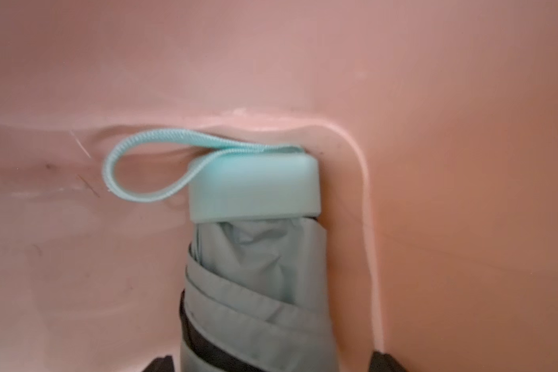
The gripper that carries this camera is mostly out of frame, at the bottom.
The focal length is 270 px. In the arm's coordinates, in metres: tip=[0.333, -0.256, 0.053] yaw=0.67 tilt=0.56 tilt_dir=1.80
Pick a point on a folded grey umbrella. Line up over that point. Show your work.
Folded grey umbrella: at (259, 301)
Where the gripper would land: (272, 365)
Offset right in the picture ≈ -0.005 m
Offset up in the picture ≈ 0.022 m
Picture right, in the arm's axes = (cos(yaw), sin(yaw)) = (cos(0.67), sin(0.67)) = (0.784, 0.621)
Picture up, in the arm's axes = (-sin(yaw), cos(yaw)) = (-0.621, 0.784)
Move = offset right * picture right + offset up * picture up = -0.005 * (0.784, 0.621) + 0.022 * (-0.621, 0.784) = (-0.018, 0.014) m
New position = tip + move = (0.333, -0.256) + (-0.018, 0.014) = (0.315, -0.242) m
Distance to move = sqrt((-0.018)^2 + 0.014^2) = 0.023 m
Lined up already (within 0.02 m)? 0.023 >= 0.02, so no
